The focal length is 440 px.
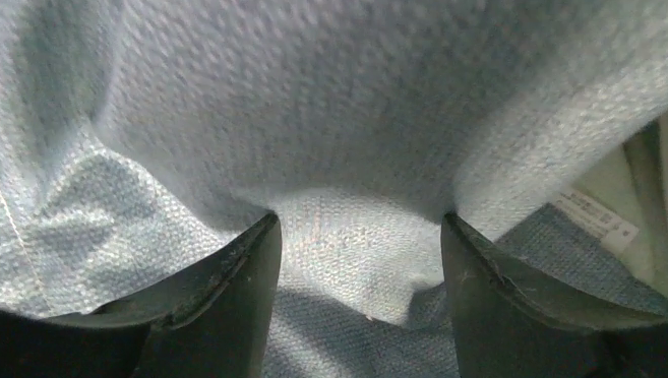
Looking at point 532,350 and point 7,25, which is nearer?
point 532,350

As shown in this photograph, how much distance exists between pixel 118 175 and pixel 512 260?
142 millimetres

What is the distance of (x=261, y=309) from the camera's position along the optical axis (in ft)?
0.400

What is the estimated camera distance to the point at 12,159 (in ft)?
0.519

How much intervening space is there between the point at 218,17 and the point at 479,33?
0.182ft

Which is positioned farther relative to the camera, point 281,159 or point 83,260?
point 83,260

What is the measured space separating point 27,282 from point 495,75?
17.4 cm

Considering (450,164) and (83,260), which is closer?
(450,164)

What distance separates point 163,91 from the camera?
4.68 inches

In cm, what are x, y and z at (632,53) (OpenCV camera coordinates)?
(6.5, -2.9, 8.8)

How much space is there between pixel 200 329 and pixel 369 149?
0.065m

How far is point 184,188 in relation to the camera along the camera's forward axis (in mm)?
159

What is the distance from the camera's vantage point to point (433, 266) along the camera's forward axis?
0.172 m

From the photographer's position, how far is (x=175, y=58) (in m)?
0.108

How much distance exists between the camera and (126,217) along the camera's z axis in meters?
0.174

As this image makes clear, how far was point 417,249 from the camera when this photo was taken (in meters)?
0.165

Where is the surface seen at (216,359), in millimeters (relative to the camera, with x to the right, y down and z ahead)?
(-22, 33, 87)
